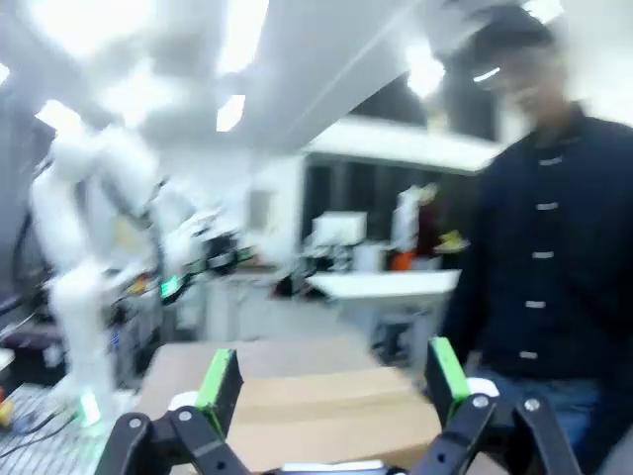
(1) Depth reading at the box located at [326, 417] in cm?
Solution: 45 cm.
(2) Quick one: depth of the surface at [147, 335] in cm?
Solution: 220 cm.
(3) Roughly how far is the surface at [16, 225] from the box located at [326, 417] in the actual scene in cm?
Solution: 376 cm.
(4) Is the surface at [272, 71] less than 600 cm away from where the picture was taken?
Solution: Yes.
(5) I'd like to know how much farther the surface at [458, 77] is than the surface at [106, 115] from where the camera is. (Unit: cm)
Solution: 145 cm.
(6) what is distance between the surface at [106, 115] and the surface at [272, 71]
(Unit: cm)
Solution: 190 cm.
